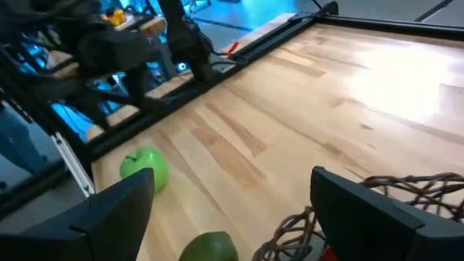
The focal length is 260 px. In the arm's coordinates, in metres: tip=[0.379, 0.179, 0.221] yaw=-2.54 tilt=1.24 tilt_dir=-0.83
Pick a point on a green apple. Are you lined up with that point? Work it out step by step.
Green apple: at (146, 158)
Spot straight below the gripper: below the picture
Error right in the picture ≈ -0.207 m
Error up in the picture ≈ 0.244 m
Picture right, in the arm's axes = (cos(yaw), sin(yaw)) = (cos(-2.54), sin(-2.54)) = (-0.824, -0.566)
Picture up, in the arm's axes = (-sin(yaw), cos(yaw)) = (0.566, -0.824)
Move = error right × picture right + error up × picture up = -0.207 × (-0.824, -0.566) + 0.244 × (0.566, -0.824) = (0.309, -0.084) m
Goal = tip + move = (0.379, 0.179) + (0.309, -0.084) = (0.688, 0.095) m
Distance to move = √(0.309² + (-0.084)²) = 0.320 m
Lined up (within 0.02 m)? 0.320 ≥ 0.02, so no
